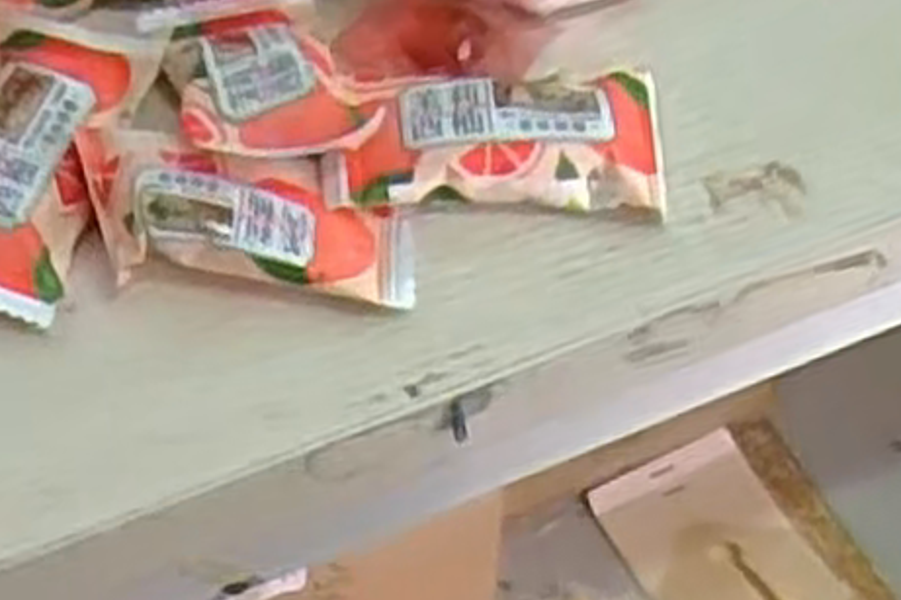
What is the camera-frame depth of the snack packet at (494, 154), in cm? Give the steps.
Edge pixels: (324, 156), (662, 156)
True size across the view ~ 7.1 cm
Size in pixels = 662 - 324 = 338 px
Focal length ~ 1520 px
Distance = focal length * true size / size in pixels = 1520 * 7.1 / 338 = 31.9 cm
